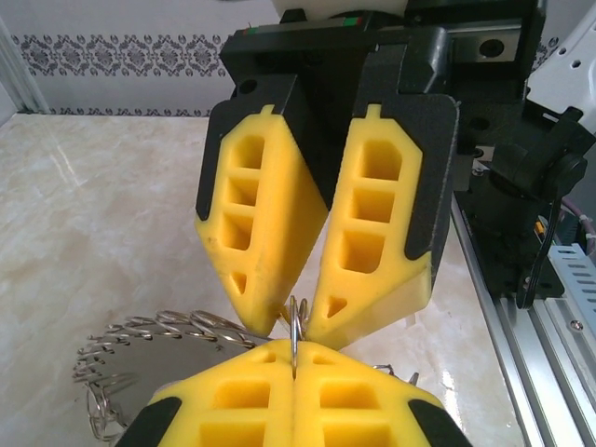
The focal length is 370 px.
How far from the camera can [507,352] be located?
0.320 meters

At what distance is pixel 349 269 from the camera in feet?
0.315

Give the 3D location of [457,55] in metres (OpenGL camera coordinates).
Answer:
(0.047, 0.049, -0.104)

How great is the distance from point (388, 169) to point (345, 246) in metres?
0.023

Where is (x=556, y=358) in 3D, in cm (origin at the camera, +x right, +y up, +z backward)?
(23.0, -11.5, -31.4)

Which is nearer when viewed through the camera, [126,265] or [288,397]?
[288,397]

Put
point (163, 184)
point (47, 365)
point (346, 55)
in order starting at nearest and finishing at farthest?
point (346, 55), point (47, 365), point (163, 184)

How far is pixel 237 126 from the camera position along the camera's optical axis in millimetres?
111

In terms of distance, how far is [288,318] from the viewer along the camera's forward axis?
0.382 ft

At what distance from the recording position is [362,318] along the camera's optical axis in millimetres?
93

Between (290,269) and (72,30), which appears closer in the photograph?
(290,269)

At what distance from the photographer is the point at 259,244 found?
103 millimetres

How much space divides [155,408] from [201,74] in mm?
678

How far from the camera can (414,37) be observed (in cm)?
9.4

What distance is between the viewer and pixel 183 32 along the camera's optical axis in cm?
60.3

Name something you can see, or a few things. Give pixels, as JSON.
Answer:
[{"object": "keyring", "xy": [167, 331]}]

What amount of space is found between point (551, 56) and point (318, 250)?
27.7 centimetres

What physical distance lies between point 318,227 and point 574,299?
34.9 centimetres
